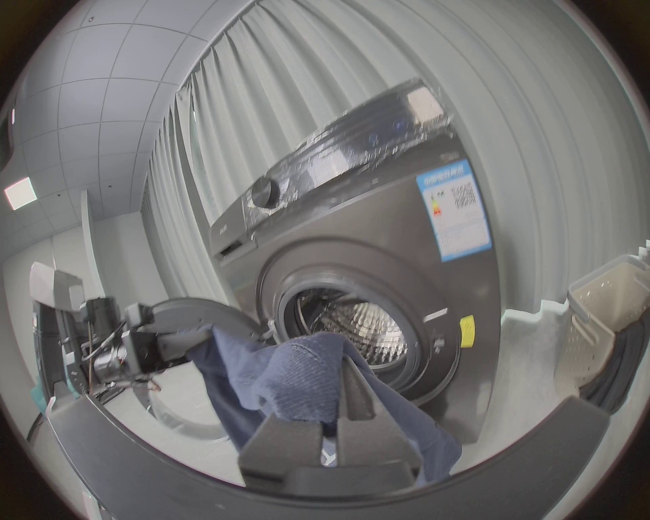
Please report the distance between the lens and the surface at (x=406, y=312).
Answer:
~254 millimeters
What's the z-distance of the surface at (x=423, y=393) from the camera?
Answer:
~276 millimeters
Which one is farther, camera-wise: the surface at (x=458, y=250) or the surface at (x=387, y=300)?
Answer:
The surface at (x=387, y=300)
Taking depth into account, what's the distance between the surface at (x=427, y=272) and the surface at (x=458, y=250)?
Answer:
~50 millimeters
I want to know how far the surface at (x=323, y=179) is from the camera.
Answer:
~232 millimeters
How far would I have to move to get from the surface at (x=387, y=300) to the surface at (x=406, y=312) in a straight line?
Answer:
~37 millimeters
